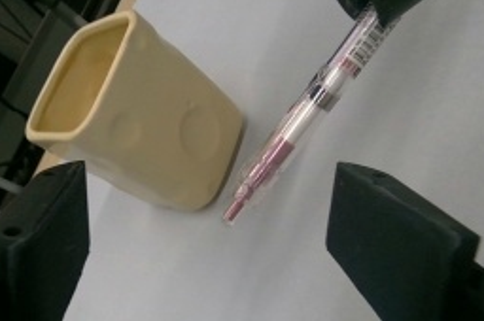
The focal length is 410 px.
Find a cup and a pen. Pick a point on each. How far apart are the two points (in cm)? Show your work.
Cup: at (135, 112), depth ≈ 21.8 cm
Pen: at (320, 97), depth ≈ 14.0 cm
Offset across the image ≈ 7.3 cm
Depth offset = 21.8 - 14.0 = 7.8 cm
Straight-line distance = sqrt(offset across the image^2 + depth offset^2) = sqrt(7.3^2 + 7.8^2) = 10.7 cm
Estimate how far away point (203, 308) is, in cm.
25.1
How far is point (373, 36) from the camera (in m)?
0.13
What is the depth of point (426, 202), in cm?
8.2
